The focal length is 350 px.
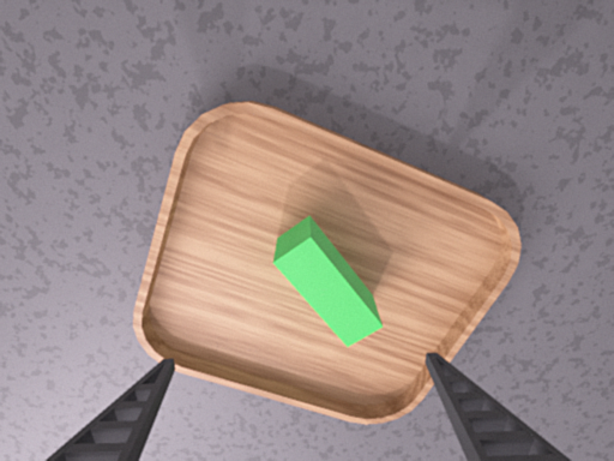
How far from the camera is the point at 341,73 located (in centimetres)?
16.4

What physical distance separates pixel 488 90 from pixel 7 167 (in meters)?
0.24

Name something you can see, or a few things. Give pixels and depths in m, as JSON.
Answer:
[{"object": "tray", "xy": [372, 223], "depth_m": 0.190}, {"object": "block", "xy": [326, 281], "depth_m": 0.171}]

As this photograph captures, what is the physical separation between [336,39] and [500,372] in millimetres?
230

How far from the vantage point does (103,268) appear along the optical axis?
0.20 m

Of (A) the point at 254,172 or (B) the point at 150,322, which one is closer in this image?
(A) the point at 254,172

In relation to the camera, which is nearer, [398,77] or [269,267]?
[398,77]

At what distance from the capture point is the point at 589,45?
0.16m

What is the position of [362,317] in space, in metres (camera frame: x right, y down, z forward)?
(0.028, 0.044, 0.180)

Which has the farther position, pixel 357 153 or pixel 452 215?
pixel 452 215

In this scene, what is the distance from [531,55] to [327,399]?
0.23 metres

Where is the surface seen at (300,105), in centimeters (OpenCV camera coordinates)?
(-0.3, -6.0, 16.9)

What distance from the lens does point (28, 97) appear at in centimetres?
16.7

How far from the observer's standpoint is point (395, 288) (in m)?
0.21

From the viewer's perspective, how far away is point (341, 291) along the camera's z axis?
0.17 meters

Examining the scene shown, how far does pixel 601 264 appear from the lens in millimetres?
205

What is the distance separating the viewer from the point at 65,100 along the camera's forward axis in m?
0.17

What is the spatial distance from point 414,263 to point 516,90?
0.10m
